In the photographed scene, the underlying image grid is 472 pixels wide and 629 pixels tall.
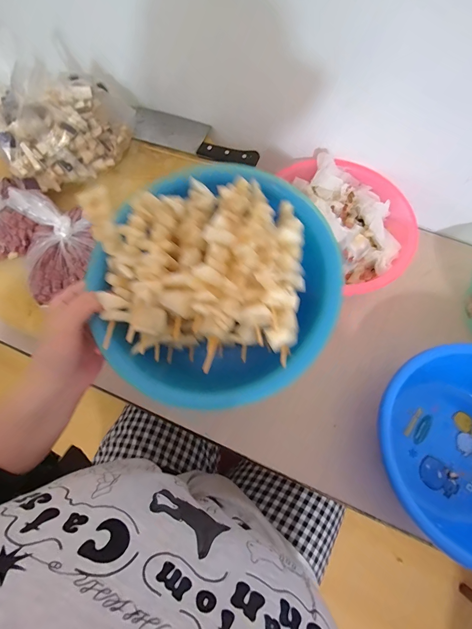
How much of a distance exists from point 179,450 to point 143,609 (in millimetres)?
381

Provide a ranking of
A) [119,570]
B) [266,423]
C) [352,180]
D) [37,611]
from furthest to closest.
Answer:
[352,180], [266,423], [119,570], [37,611]

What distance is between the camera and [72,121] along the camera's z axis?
1.371 feet

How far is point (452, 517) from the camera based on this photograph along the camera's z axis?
14.37 inches

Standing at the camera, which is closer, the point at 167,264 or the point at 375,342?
the point at 167,264

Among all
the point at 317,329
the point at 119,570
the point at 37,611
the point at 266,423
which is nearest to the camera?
the point at 37,611

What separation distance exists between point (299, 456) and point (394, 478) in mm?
111

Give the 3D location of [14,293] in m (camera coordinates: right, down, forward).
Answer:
(-0.285, -0.028, 0.396)

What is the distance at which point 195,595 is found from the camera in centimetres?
19.6

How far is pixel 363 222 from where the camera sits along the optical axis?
45.2 centimetres

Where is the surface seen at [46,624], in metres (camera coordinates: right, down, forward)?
(-0.092, 0.151, 0.150)

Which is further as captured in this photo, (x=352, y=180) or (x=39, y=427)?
(x=352, y=180)

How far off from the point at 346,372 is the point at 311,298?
204 millimetres

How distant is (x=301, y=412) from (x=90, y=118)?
1.626 feet

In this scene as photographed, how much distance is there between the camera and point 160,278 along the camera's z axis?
26.2 centimetres

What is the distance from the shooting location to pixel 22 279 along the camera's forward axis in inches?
15.74

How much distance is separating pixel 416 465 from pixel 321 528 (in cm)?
23.5

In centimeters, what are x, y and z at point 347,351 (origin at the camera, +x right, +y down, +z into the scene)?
(16.1, 5.3, 44.3)

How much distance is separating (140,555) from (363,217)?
0.45 m

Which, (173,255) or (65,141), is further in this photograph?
(65,141)

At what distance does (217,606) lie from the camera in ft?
0.63

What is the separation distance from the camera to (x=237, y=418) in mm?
409

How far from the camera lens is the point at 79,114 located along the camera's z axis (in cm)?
41.6
